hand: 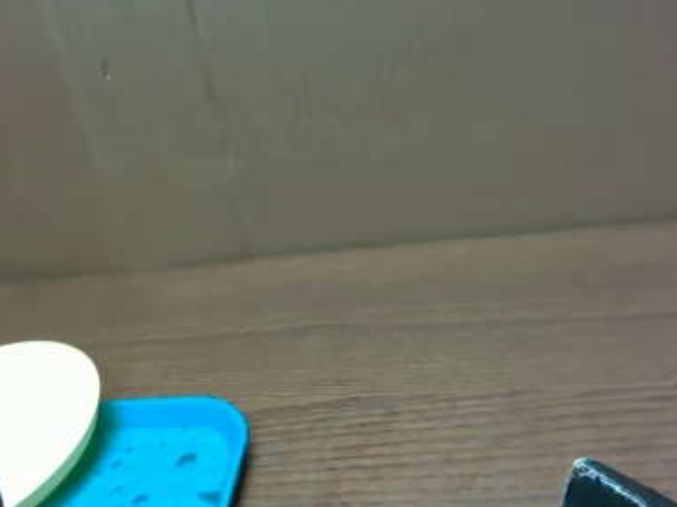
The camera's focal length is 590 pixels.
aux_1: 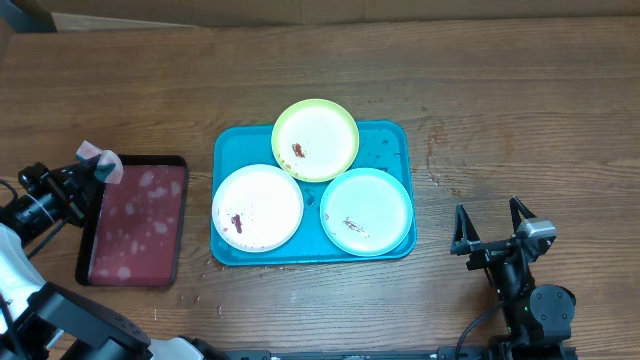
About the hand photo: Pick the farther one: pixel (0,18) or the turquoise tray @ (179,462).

Pixel (0,18)

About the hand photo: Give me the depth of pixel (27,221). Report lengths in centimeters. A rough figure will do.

66 cm

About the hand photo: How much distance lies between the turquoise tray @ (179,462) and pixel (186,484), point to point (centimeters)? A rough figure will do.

2 cm

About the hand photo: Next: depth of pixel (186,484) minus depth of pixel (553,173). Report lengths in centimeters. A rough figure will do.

-25 cm

